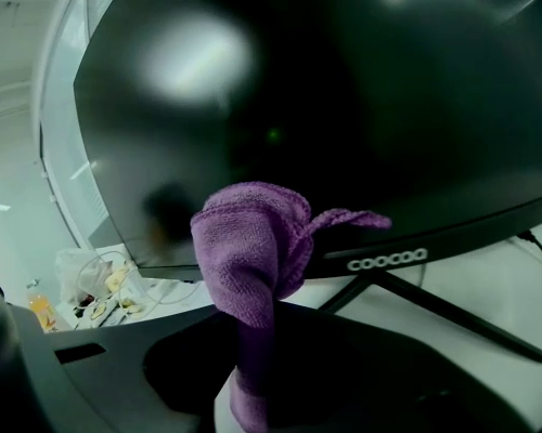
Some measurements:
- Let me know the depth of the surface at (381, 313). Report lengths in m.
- 0.144 m
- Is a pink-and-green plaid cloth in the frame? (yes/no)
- No
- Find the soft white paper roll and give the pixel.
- Not in view
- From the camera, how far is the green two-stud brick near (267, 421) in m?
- No green two-stud brick in view
